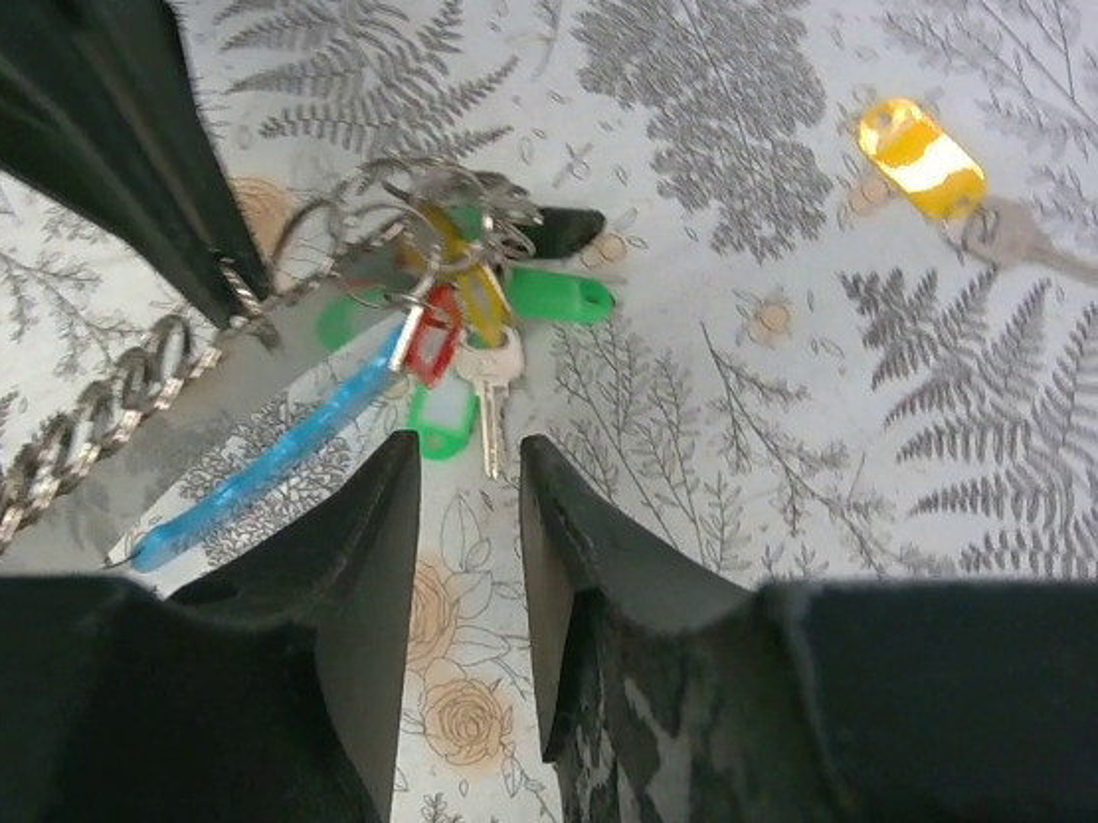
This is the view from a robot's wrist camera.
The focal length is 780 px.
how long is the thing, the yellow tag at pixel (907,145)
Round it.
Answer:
Somewhere around 5 cm.
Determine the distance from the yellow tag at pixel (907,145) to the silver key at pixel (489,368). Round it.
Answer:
Around 16 cm, point to point.
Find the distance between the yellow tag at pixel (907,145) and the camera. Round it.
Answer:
Around 27 cm.
